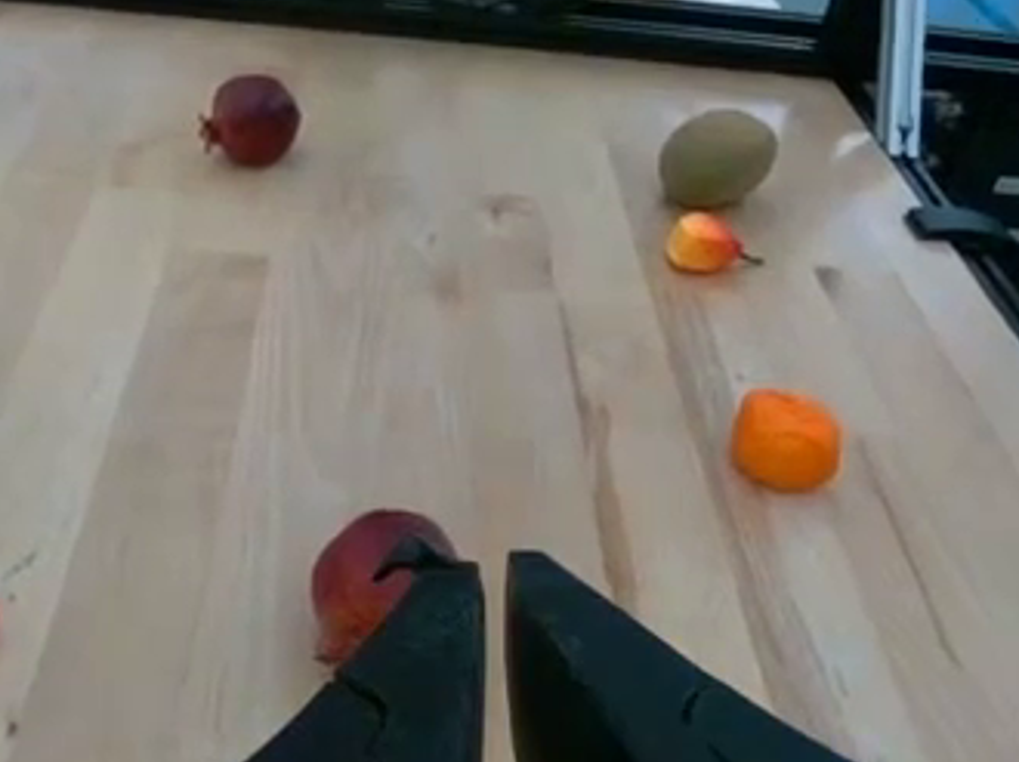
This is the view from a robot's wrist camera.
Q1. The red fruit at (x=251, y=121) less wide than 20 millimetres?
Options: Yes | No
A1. No

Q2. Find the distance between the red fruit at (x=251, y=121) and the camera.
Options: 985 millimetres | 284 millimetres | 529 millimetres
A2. 529 millimetres

